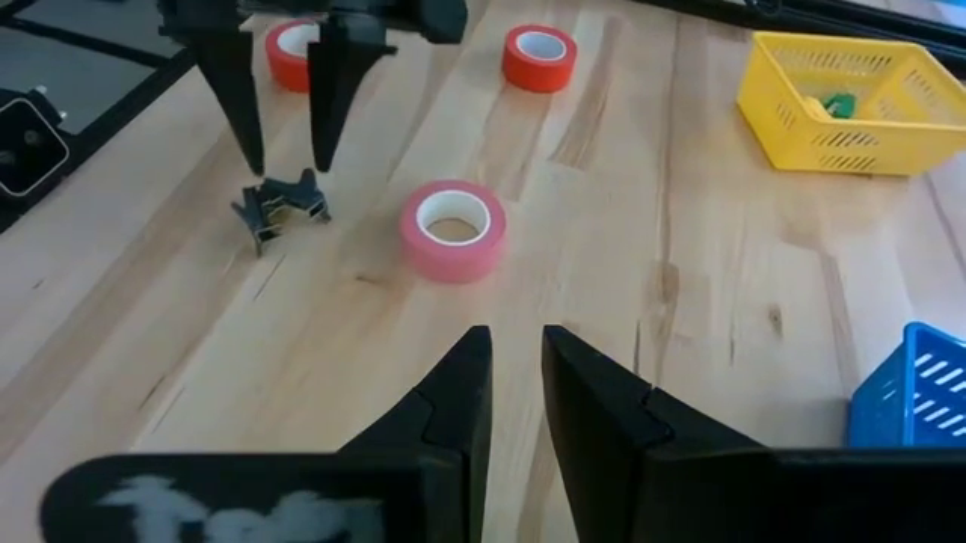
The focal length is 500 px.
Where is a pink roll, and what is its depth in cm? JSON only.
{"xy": [447, 261], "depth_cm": 27.4}
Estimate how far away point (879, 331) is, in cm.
30.0
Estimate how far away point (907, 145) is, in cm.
35.0
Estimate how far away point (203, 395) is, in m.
0.236
